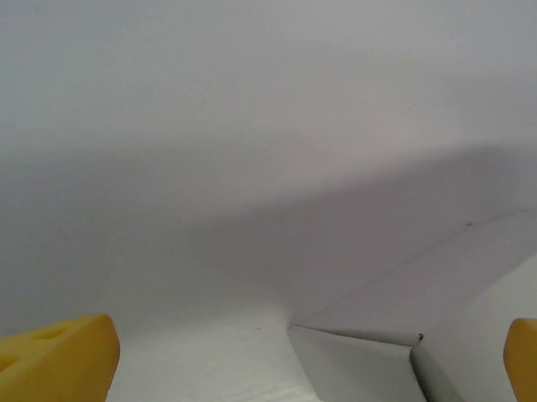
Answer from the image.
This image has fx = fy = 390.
pixel of the box:
<393, 371>
